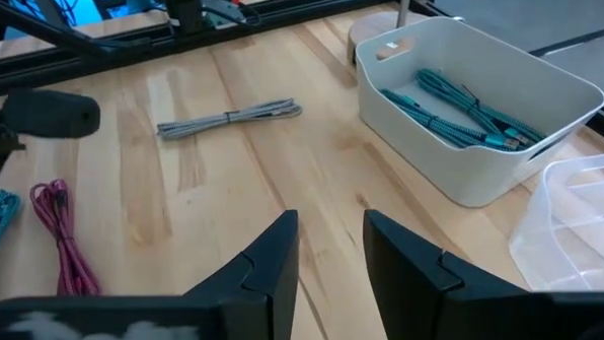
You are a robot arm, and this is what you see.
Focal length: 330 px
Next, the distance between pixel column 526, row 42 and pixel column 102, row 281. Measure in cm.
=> I get 265.6cm.
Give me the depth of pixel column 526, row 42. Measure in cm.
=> Roughly 213.8cm from the viewpoint.
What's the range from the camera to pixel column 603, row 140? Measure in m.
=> 0.344m.
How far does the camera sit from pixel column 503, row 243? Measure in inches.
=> 10.8in.
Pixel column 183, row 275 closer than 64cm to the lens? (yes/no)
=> yes
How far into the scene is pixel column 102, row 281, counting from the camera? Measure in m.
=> I'd say 0.270m.
